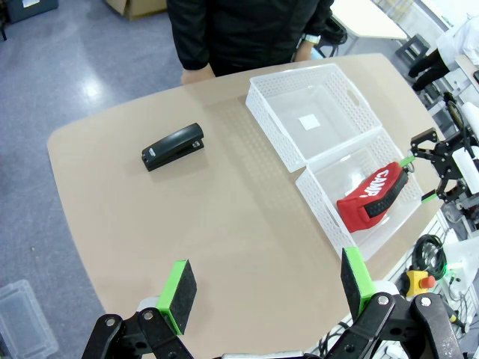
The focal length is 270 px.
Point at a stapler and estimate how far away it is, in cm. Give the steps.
Position in the image: (173, 146)
Endpoints: (142, 160), (203, 133)
Apparent size = √((203 - 142)² + (160 - 133)²) = 67 px
True size ≈ 11.9 cm
Depth = focal length · true size / apparent size = 270 · 11.9 / 67 = 48.0 cm
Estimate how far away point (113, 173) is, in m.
0.456
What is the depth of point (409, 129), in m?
0.782
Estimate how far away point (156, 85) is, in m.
1.654
